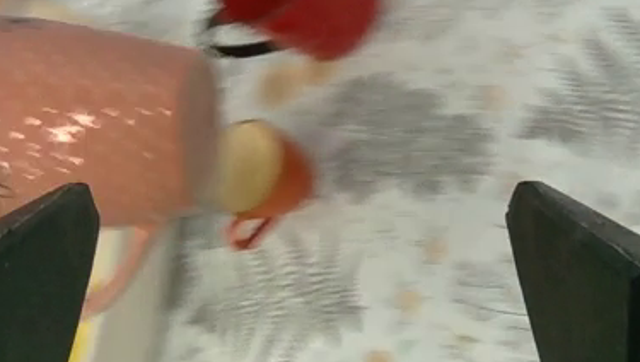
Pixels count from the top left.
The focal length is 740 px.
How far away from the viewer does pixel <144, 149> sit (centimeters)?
About 19.1 centimeters.
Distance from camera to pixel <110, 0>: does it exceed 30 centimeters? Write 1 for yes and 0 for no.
1
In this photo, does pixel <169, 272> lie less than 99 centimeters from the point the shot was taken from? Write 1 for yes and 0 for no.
1
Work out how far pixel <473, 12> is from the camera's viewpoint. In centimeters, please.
About 46.4 centimeters.
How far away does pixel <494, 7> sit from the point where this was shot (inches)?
About 17.9 inches.
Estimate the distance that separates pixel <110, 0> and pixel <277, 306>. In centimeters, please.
About 40.2 centimeters.
